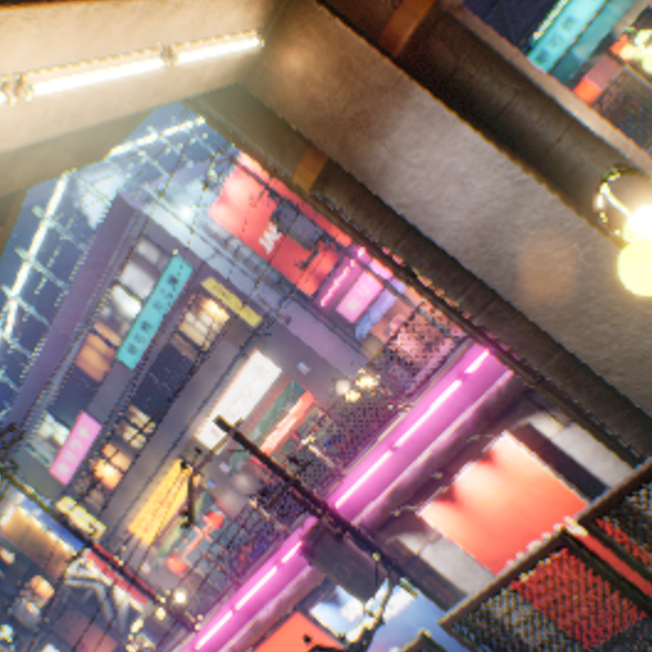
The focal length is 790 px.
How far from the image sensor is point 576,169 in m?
10.6

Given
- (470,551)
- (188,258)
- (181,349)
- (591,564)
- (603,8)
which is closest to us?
(591,564)

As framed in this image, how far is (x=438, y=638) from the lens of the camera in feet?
55.0

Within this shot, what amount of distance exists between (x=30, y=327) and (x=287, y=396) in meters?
43.9

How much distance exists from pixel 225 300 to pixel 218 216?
345 cm

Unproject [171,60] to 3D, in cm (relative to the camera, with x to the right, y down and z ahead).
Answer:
(-168, -283, 872)

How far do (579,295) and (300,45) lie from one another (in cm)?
503

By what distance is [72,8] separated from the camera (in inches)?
261

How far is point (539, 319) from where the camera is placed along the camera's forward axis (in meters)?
11.2

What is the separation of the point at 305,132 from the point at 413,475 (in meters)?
7.67

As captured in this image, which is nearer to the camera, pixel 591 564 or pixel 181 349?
pixel 591 564

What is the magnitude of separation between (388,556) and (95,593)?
32.6m

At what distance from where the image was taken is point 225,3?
362 inches

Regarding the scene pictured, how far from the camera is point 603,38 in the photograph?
21.2 meters

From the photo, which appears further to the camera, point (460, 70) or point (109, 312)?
point (109, 312)

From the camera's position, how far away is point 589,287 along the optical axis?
10.8 metres

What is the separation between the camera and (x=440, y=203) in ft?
36.2

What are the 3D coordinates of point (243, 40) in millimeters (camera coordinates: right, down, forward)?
(-1077, -3602, 10388)

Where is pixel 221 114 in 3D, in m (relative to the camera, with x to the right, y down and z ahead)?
(-1.60, -3.12, 12.09)

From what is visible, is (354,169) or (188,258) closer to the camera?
(354,169)

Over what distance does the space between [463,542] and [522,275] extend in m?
6.77

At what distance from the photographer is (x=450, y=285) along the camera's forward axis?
11859 millimetres

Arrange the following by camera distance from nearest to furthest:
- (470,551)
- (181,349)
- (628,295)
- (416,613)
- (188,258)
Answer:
(628,295) < (470,551) < (416,613) < (188,258) < (181,349)
